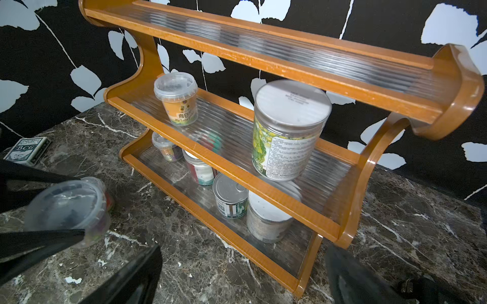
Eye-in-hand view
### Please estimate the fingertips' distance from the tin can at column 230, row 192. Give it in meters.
The gap between the jaw tips and the tin can at column 230, row 192 is about 0.227 m.

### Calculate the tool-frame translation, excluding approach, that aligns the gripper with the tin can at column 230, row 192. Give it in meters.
The in-plane displacement from the gripper axis to the tin can at column 230, row 192 amounts to 0.021 m to the left and 0.112 m down.

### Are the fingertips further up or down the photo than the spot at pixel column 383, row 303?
In the photo, the fingertips appear further up.

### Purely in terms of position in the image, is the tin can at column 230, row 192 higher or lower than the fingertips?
The tin can at column 230, row 192 is higher in the image.

